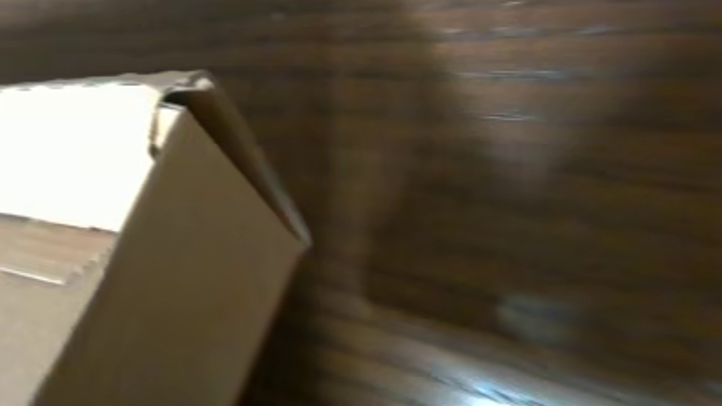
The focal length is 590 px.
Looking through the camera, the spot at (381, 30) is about 10.6 centimetres away.
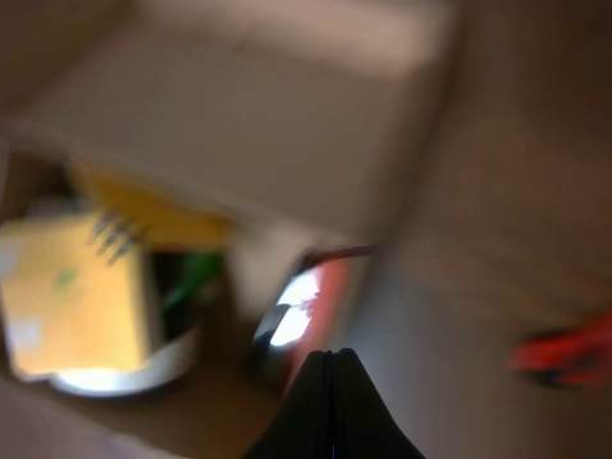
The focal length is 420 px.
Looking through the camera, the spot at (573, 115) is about 24.6 centimetres away.
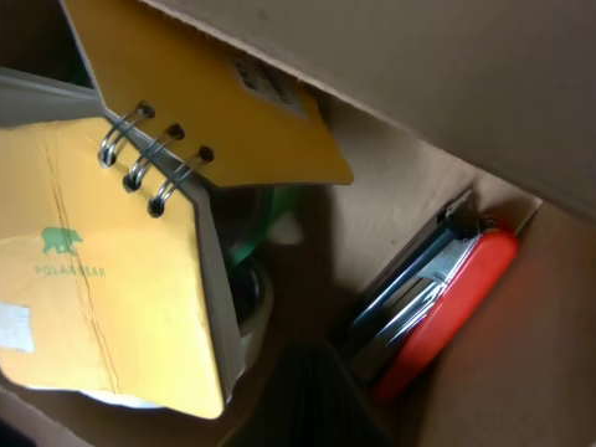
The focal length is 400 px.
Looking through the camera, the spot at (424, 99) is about 7.1 centimetres away.
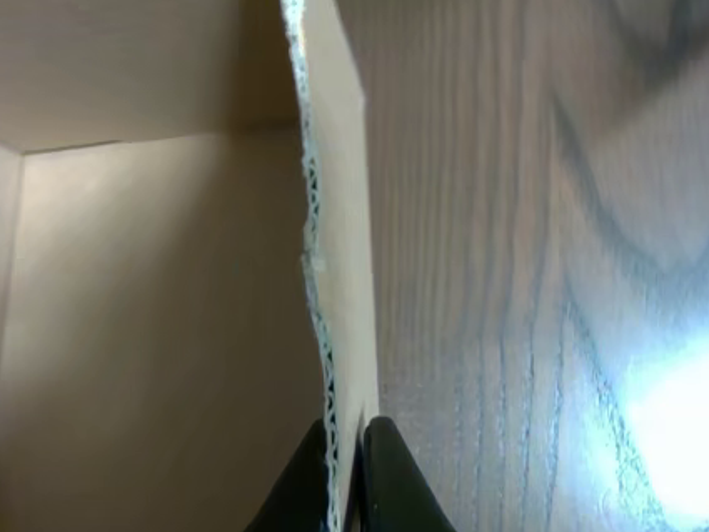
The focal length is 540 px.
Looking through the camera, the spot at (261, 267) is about 18.4 centimetres away.
